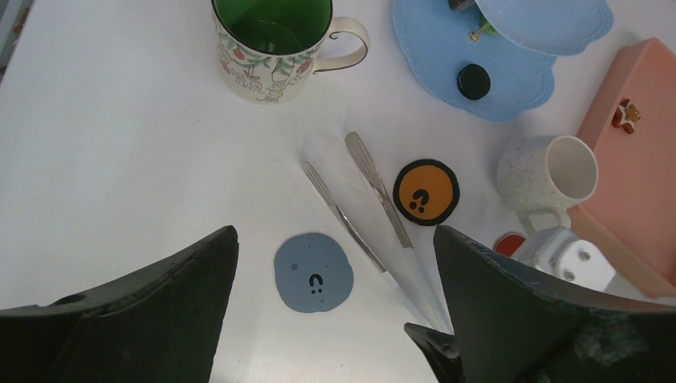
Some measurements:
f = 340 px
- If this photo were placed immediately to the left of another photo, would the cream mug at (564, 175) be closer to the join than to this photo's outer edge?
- Yes.
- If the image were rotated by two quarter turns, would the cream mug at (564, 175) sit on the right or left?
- Left.
